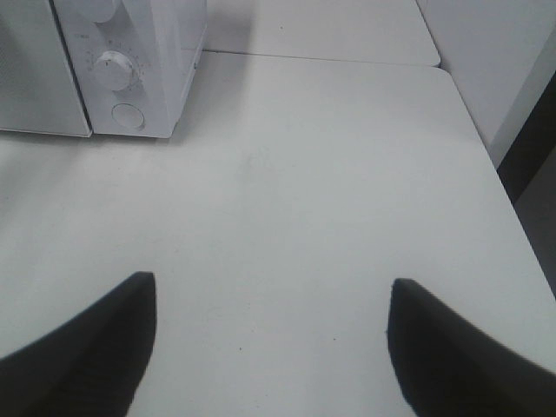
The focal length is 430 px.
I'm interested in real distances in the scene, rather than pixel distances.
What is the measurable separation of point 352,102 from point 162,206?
307 millimetres

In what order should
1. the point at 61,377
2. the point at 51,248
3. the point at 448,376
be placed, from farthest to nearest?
the point at 51,248, the point at 448,376, the point at 61,377

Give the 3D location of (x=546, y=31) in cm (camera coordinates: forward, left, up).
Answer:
(46.2, -28.3, 17.0)

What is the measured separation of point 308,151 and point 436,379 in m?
0.45

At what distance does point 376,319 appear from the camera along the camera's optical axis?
38.3 centimetres

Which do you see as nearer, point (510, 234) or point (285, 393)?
point (285, 393)

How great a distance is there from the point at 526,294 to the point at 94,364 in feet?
1.41

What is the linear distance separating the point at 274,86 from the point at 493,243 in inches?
14.10

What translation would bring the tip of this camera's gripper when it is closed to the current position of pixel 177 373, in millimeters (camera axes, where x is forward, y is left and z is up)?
(223, 79, -110)

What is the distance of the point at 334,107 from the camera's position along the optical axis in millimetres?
605

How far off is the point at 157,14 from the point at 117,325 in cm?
40.8

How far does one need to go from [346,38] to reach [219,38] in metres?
0.21

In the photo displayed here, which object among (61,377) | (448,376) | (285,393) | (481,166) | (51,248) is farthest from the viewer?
(481,166)

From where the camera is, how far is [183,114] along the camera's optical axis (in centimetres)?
57.8

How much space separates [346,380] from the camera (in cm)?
34.5

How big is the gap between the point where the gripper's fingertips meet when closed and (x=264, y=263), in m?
0.30

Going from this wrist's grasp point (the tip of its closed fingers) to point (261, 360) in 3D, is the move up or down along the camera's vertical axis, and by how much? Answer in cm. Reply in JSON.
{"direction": "down", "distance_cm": 10.4}

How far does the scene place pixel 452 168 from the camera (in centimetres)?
52.9

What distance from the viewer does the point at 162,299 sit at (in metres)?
0.39

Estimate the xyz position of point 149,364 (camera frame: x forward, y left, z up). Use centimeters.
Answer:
(34.7, 10.2, -13.6)

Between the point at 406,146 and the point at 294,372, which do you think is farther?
the point at 406,146

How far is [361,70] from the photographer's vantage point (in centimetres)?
67.5

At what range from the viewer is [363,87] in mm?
643

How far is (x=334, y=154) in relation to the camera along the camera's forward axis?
1.758 ft

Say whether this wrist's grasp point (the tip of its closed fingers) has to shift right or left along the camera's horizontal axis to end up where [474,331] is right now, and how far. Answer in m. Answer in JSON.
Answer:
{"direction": "right", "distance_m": 0.040}

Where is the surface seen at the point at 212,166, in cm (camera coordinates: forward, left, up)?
(51.1, 7.8, 3.1)

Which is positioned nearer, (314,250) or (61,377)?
(61,377)
